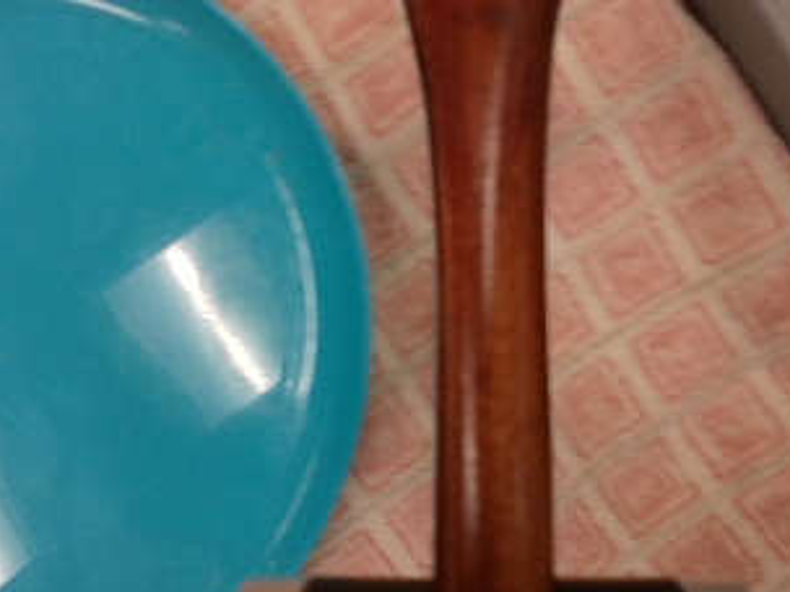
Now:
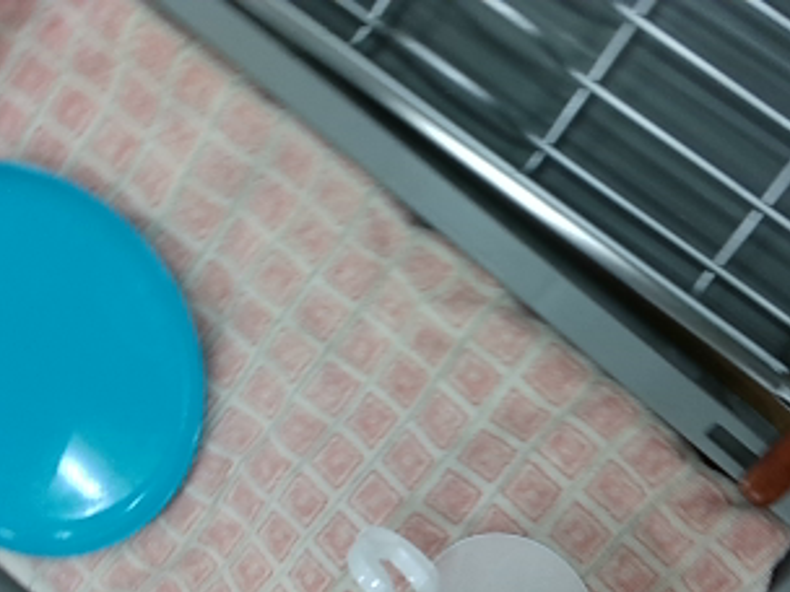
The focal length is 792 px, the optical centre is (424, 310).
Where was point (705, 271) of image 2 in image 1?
out of view
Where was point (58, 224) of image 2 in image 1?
[167, 114]
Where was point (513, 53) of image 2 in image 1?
out of view
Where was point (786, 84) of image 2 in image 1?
out of view
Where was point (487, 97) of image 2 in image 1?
out of view
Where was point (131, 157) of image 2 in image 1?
[345, 38]
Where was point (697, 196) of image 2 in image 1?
out of view
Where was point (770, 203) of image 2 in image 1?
out of view
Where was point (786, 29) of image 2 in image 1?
out of view
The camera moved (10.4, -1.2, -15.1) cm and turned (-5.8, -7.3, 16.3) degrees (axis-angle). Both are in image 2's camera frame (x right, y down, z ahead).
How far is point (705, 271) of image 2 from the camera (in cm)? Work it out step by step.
Match in image 1: out of view, so can't triangulate
Depth ≈ 33.3 cm
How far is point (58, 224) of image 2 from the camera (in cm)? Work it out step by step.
Match in image 1: (167, 114)
Lens distortion: small
Corrected for the turn = (167, 114) rotated by (5.8, 7.3, -16.3) degrees = (214, 103)
Shift in x = 214 − 58 = 156 px
Pixels from centre = 214 − 424 = -210 px
Depth = (focal length × move right − pixels from centre × move ahead) / shift = (792 × 10.4 − (-210) × (-15.1)) / 156 = (8236.8 − 3171) / 156 = 5065.8 / 156 = 32.5 cm
